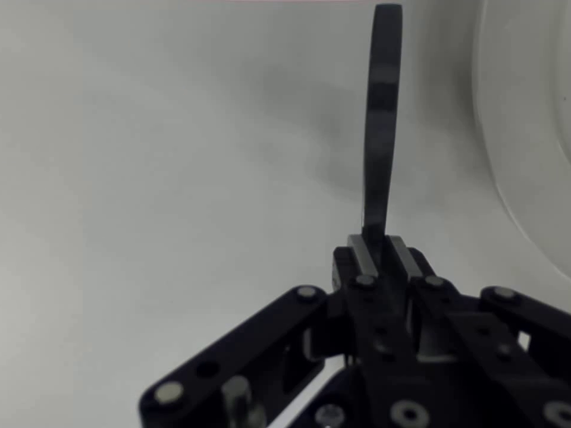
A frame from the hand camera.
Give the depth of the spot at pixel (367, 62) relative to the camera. 17.9cm
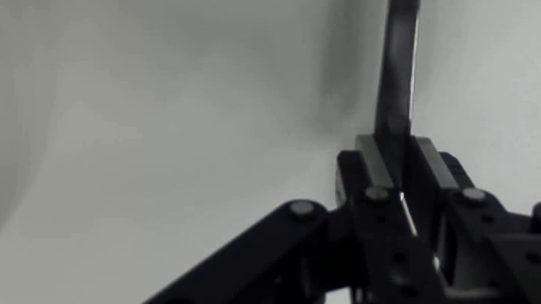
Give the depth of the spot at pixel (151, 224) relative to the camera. 20.7cm
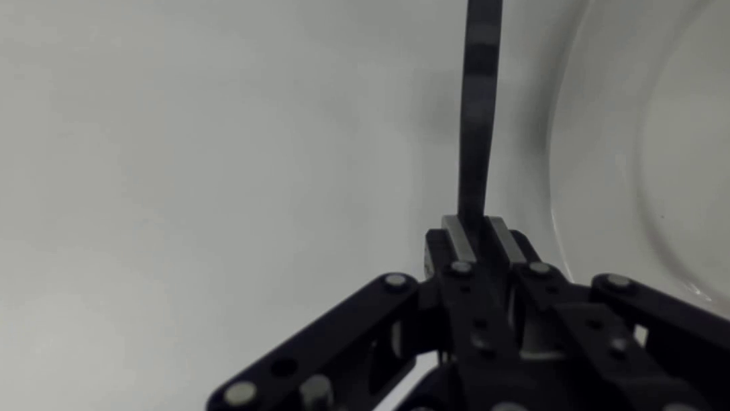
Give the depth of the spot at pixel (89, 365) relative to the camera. 23.8cm
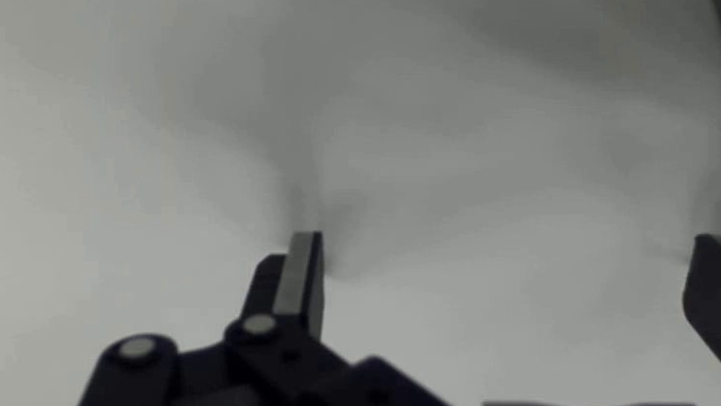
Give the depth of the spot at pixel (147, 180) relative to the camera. 15.6cm
